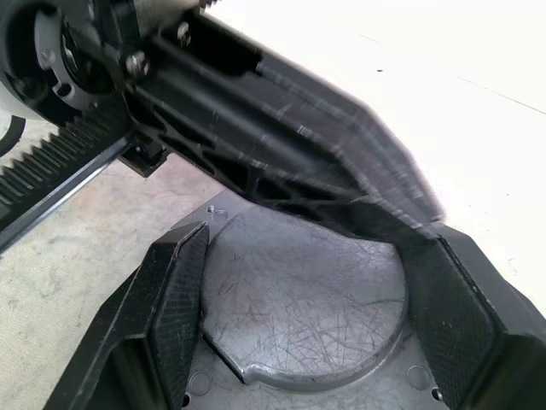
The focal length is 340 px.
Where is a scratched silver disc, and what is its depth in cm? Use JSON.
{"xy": [304, 301], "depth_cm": 8.8}
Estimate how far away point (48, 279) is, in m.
0.142
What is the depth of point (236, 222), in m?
0.106
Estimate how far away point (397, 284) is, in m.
0.089
